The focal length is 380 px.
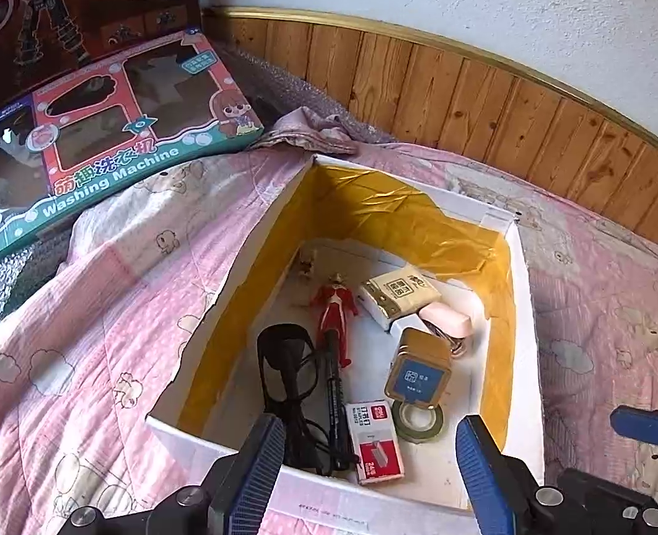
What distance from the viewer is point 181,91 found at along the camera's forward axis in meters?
0.532

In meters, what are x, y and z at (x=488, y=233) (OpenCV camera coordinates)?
(0.171, -0.041, 0.386)

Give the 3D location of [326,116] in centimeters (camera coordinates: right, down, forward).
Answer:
(-0.9, -28.6, 68.2)

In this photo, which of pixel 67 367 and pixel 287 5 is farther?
pixel 287 5

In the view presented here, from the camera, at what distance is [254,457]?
0.089m

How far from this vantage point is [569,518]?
55 millimetres

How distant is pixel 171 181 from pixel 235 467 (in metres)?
0.446

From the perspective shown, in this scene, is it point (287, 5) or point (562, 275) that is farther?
point (287, 5)

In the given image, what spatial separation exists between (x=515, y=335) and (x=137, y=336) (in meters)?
0.355

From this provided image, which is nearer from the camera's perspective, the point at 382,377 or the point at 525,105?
the point at 382,377

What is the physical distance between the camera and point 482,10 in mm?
497

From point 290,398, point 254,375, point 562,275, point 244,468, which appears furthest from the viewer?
point 562,275

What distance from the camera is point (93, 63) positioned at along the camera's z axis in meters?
0.498

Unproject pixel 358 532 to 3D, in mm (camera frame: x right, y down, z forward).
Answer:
(18, 200, 238)

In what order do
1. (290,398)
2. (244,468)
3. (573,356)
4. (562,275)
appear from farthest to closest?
1. (562,275)
2. (573,356)
3. (290,398)
4. (244,468)

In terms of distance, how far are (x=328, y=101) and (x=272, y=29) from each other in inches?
7.47

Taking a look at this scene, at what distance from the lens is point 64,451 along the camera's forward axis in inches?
9.83

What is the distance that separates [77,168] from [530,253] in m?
0.669

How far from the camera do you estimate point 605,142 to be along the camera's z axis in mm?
545

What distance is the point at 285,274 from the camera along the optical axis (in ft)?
1.357

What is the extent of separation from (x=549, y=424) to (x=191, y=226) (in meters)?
0.478

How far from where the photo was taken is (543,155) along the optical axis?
616 mm

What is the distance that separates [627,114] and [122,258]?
2.691 ft
